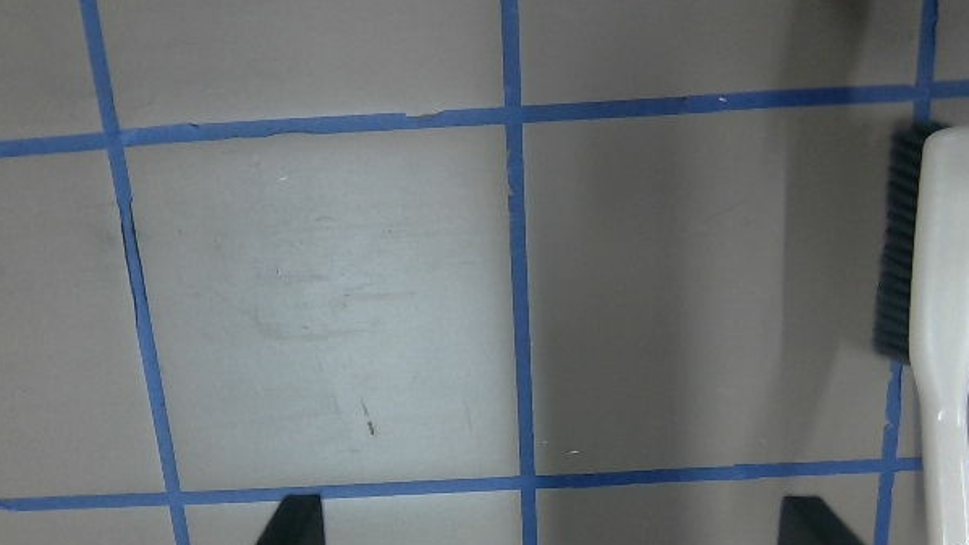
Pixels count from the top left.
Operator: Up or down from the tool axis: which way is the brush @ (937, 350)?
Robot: Down.
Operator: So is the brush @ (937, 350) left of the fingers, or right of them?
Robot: Right.
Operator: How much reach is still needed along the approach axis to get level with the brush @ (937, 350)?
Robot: 0.266 meters forward.
